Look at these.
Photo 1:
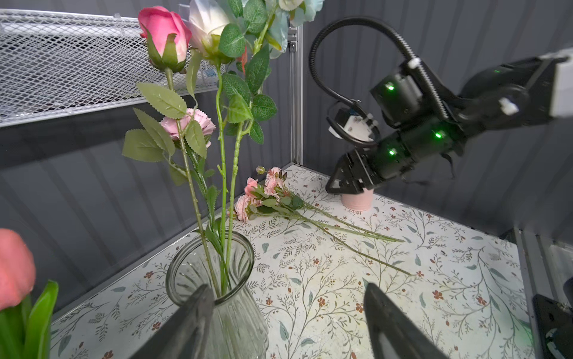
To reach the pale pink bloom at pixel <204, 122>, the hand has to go left.
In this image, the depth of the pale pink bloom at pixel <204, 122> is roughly 26.7 centimetres.
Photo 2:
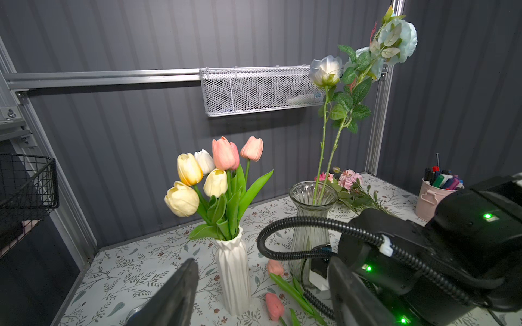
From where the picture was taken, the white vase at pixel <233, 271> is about 33.9 centimetres away.
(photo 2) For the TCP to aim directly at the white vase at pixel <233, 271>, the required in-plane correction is 5.1 centimetres left and 23.3 centimetres down.
